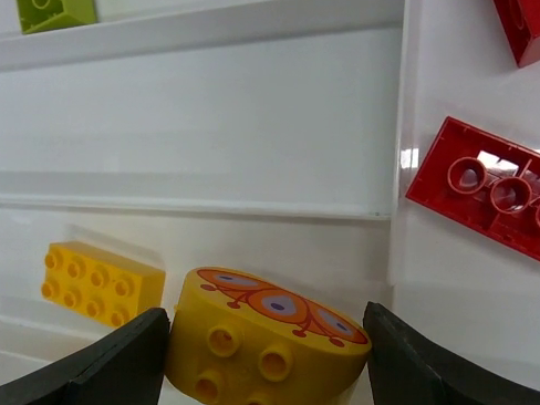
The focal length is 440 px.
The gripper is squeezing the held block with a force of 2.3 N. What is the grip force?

2.3 N

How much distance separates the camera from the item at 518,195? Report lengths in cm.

Roughly 15.0 centimetres.

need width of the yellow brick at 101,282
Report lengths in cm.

Roughly 3.5 centimetres.

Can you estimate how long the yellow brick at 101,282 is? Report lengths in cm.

Roughly 6.6 centimetres.

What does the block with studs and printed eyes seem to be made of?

It seems to be made of hard, shiny plastic.

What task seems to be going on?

A gripper seems to be picking up or placing a toy block in a white divided tray.

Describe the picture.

A black gripper holds a rounded yellow toy block with printed orange eyes over a white divided tray, with yellow, red and green toy bricks lying in its sections.

